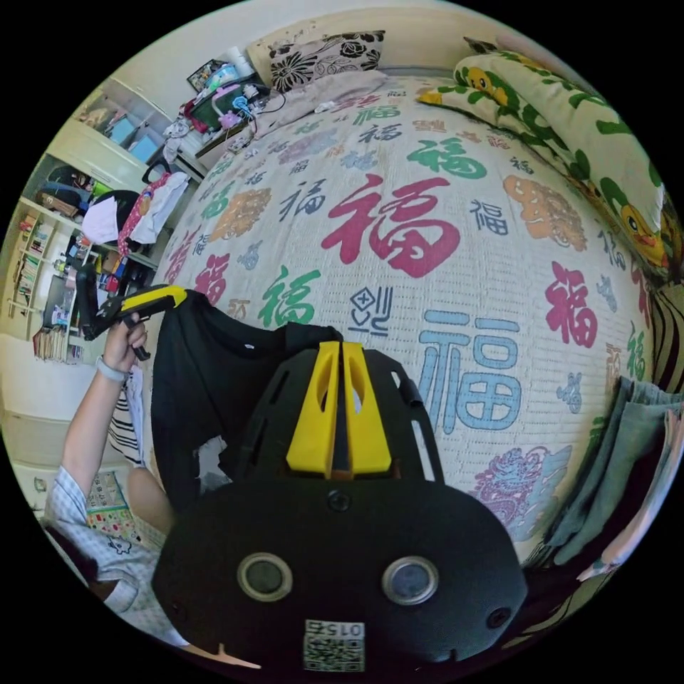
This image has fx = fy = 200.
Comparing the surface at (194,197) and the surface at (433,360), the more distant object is the surface at (194,197).
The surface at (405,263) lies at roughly 10 in from the camera.
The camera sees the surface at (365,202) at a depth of 12 in.
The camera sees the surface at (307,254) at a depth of 12 in.
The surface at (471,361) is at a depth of 8 in.
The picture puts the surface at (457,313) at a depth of 9 in.
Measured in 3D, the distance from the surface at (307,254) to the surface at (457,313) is 10 in.
